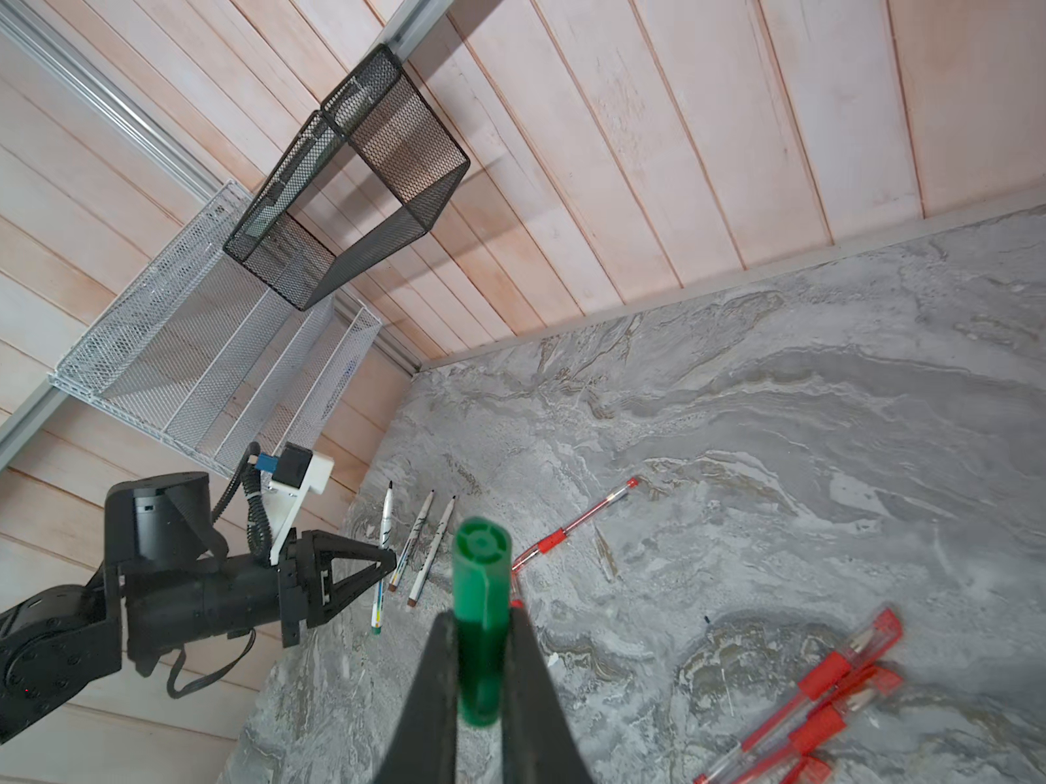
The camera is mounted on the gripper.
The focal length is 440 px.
(1) distance camera the marker located at [443, 524]
Use metres. No need to be exact.
Solution: about 0.56 m
(2) What is the length of the green cap located at [482, 540] at its widest or tallest, whichever is longer in metres? No need to be exact.
Solution: about 0.04 m
(3) Let me know the depth of the green cap located at [482, 540]. Use metres. No need to be exact.
Solution: about 0.08 m
(4) Compute the norm of the vector from the green cap located at [482, 540] to the marker located at [443, 524]. Use metres. No need to be exact.
Solution: about 0.50 m
